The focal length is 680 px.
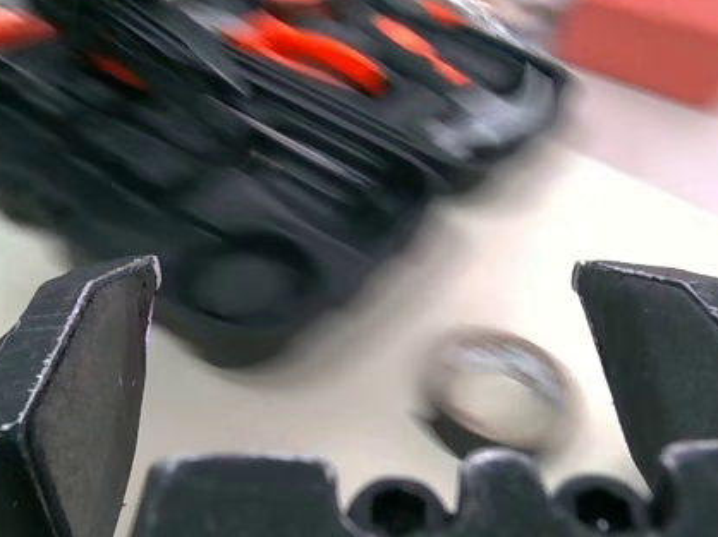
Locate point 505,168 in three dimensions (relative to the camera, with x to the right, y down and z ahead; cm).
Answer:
(7.4, -5.1, 35.0)

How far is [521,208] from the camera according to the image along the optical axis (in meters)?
0.357

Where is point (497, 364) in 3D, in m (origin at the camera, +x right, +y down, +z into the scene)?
(0.054, 0.038, 0.273)

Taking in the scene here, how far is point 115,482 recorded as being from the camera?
0.077 metres

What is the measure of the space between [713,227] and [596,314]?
0.315 m

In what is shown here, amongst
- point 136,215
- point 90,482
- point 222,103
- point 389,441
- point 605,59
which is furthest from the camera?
point 605,59

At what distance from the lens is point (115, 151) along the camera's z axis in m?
0.312

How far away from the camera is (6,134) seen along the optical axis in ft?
1.061

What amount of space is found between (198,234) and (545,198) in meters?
0.189

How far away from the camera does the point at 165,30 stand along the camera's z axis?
0.334 meters

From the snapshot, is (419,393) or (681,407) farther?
(419,393)

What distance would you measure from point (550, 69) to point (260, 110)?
0.586 ft

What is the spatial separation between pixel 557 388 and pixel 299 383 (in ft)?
0.328

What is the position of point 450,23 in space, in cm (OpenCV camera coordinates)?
(5.9, -15.8, 43.8)

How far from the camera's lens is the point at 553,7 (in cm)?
53.4

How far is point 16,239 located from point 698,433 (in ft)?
0.944

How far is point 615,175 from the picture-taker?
39.5 centimetres

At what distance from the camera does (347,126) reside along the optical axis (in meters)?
0.335

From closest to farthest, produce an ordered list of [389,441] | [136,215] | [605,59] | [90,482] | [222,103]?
[90,482]
[389,441]
[136,215]
[222,103]
[605,59]

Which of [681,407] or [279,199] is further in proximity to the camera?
[279,199]

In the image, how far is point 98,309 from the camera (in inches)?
2.95

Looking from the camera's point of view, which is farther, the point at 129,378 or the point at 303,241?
the point at 303,241

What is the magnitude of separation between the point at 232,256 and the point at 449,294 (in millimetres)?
96
